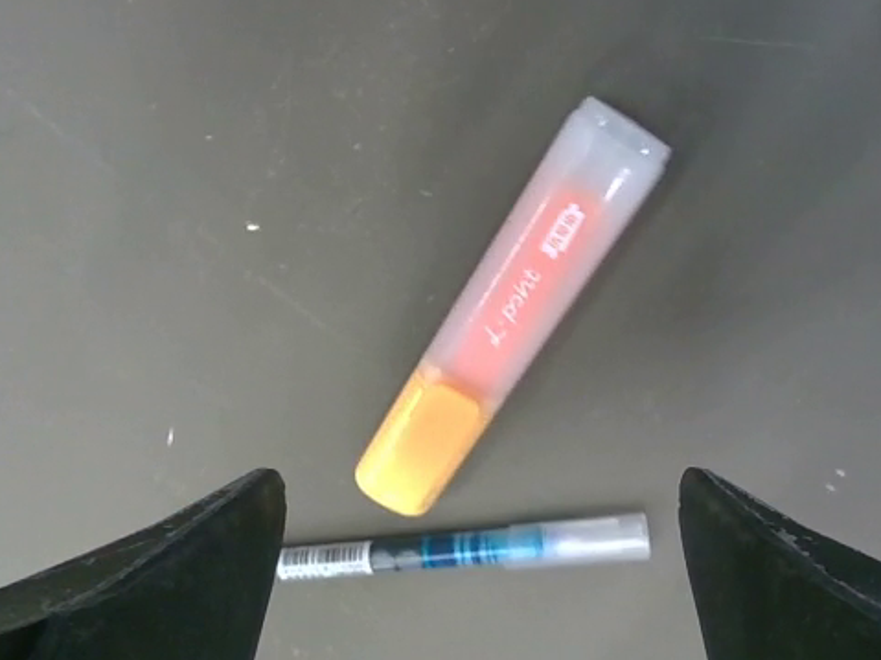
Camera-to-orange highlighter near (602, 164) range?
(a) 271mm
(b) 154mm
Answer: b
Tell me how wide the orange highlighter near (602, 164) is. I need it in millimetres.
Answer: 23mm
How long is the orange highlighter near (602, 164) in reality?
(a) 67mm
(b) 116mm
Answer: b
